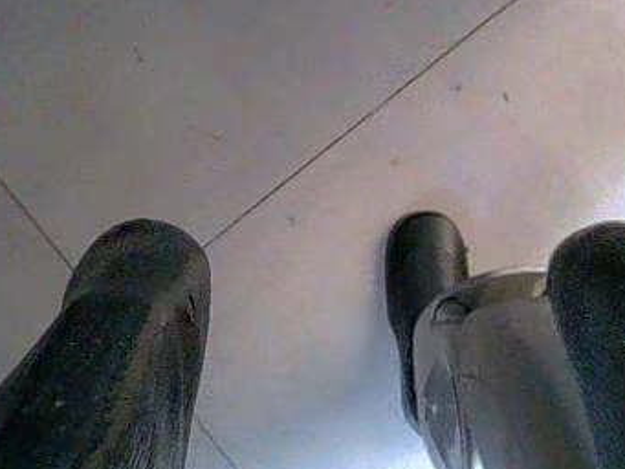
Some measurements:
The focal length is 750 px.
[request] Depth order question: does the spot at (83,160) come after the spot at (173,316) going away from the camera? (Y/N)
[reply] Y
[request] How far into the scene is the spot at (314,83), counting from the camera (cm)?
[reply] 63.3 centimeters
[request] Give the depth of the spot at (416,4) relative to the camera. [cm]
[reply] 61.9 centimeters
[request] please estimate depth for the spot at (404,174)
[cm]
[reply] 63.2 centimeters
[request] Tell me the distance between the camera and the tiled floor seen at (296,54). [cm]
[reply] 63.3 centimeters
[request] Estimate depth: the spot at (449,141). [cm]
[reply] 62.5 centimeters
